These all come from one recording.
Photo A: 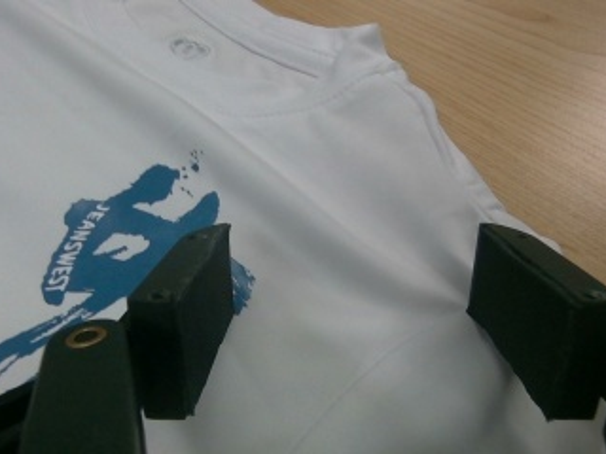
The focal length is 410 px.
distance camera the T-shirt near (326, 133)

approx. 12.8 centimeters

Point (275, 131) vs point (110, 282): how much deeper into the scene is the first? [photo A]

approx. 2.9 centimeters

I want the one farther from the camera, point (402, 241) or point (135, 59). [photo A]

point (135, 59)

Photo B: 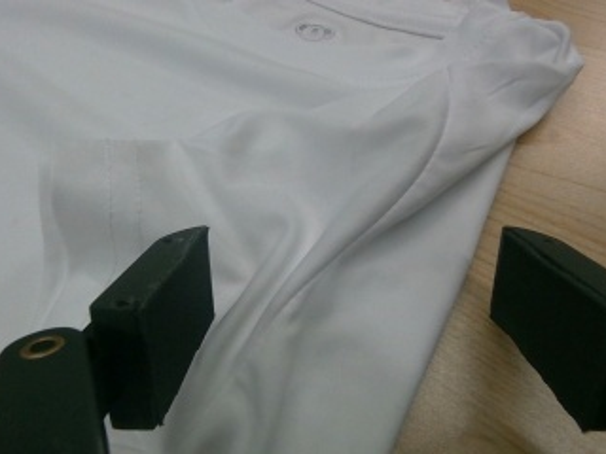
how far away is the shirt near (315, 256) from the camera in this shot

approx. 10.7 centimeters

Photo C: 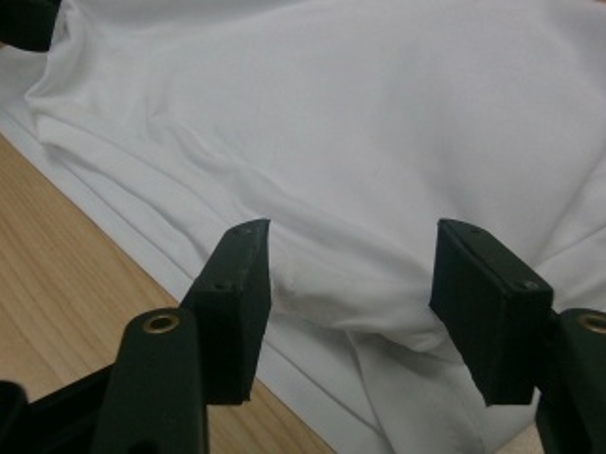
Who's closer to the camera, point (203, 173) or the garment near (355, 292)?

the garment near (355, 292)

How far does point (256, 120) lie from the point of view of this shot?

approx. 17.8 centimeters

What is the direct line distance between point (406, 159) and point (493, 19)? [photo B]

approx. 8.9 centimeters

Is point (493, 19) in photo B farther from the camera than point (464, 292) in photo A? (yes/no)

yes

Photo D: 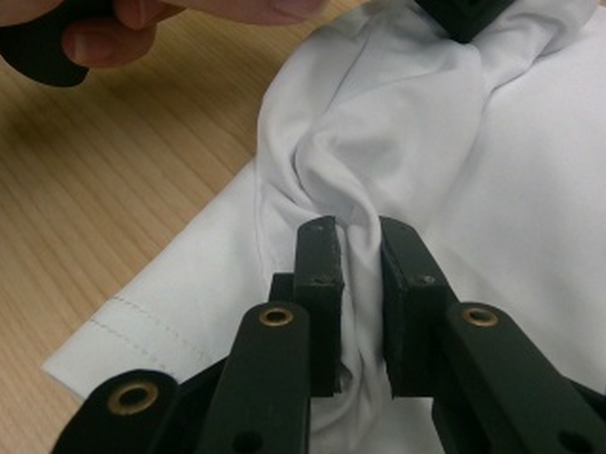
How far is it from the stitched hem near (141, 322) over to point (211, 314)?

approx. 1.6 centimeters

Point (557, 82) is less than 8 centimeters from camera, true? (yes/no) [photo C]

no

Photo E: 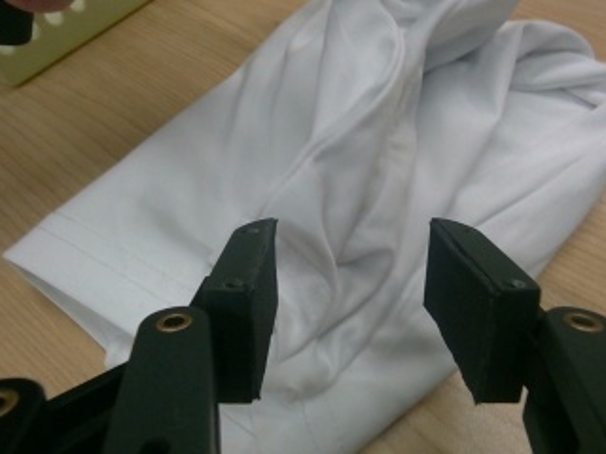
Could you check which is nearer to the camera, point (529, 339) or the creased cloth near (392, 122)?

point (529, 339)

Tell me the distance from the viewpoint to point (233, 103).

approx. 18.7 centimeters

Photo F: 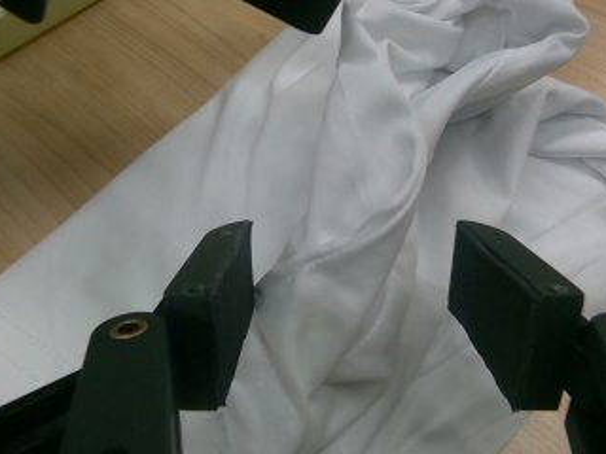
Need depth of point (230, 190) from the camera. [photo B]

approx. 10.8 centimeters

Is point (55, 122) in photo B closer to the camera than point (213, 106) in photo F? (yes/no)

yes

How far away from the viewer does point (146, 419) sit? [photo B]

approx. 6.7 centimeters

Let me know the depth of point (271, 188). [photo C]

approx. 15.1 centimeters

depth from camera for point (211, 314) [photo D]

approx. 9.8 centimeters

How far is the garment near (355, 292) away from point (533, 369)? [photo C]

approx. 4.4 centimeters

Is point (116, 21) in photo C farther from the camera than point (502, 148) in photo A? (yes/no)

yes

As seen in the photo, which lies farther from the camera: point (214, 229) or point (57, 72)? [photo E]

point (57, 72)

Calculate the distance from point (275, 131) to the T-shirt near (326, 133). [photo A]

approx. 1.7 centimeters

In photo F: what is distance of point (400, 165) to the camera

approx. 9.5 centimeters

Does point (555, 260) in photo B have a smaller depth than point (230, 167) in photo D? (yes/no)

yes

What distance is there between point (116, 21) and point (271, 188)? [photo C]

approx. 14.8 centimeters

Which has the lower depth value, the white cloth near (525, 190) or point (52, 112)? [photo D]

the white cloth near (525, 190)

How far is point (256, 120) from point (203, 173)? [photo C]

approx. 3.3 centimeters

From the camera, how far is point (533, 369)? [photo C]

approx. 6.9 centimeters

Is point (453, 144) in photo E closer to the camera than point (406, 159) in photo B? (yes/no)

no

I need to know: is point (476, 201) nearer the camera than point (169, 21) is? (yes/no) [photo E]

yes

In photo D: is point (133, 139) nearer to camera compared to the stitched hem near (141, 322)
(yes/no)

no

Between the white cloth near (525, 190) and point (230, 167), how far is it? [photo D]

approx. 9.1 centimeters

